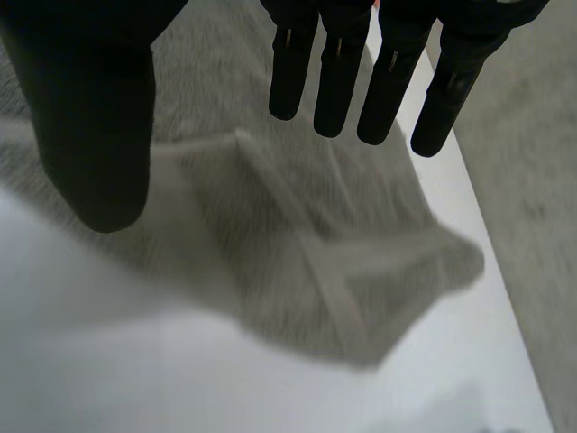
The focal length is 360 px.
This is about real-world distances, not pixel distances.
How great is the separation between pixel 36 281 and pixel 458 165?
1.877 feet

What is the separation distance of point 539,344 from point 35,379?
24.23 inches

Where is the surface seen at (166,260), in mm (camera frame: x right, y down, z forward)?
(-61, 24, 182)

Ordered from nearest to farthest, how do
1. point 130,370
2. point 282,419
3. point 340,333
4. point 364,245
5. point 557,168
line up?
1. point 130,370
2. point 282,419
3. point 340,333
4. point 364,245
5. point 557,168

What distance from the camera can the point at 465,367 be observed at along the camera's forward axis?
36.7 centimetres

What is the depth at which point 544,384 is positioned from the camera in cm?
50.7

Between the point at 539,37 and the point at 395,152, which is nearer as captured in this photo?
the point at 395,152

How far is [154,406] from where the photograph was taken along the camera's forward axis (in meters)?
0.159

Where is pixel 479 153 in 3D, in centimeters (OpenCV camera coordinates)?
(32.4, -10.0, 59.0)

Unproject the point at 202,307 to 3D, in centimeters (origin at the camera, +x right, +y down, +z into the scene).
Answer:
(-4.4, 5.0, 18.9)

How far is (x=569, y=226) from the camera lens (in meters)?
0.495

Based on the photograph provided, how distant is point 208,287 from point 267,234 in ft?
0.184

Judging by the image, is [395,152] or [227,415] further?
[395,152]

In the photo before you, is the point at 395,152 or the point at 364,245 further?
the point at 395,152

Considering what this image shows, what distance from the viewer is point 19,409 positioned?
0.422 feet

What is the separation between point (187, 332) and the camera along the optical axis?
7.06 inches

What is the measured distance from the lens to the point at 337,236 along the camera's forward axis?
285 mm

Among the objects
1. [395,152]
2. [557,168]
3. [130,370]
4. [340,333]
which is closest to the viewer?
[130,370]

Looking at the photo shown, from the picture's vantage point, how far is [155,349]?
166 millimetres

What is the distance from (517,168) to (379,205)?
1.121 ft

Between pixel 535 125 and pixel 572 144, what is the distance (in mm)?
57

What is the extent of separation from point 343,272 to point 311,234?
0.043 metres

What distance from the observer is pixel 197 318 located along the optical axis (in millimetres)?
185
